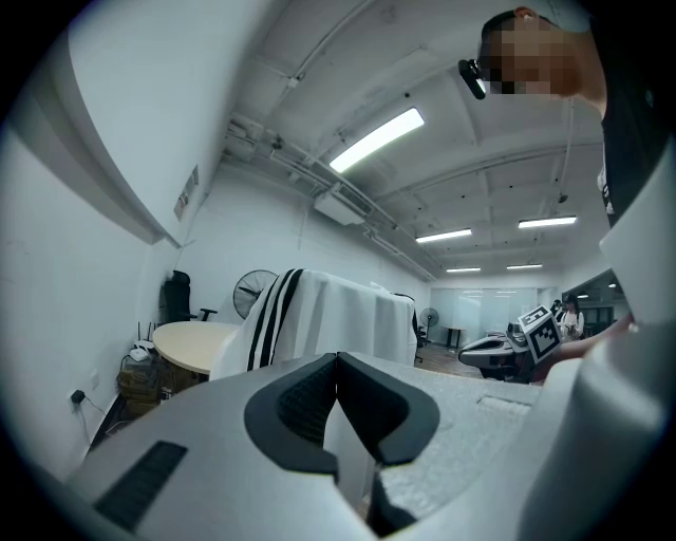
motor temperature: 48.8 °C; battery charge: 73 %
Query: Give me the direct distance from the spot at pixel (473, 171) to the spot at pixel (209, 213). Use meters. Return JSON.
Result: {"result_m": 4.28}
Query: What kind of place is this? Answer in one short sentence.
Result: It is an indoor room with white walls and long ceiling lights.
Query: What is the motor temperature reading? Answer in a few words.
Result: 48.8 °C
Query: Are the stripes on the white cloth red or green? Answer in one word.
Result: Black
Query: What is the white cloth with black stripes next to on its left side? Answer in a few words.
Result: A round light-wood table
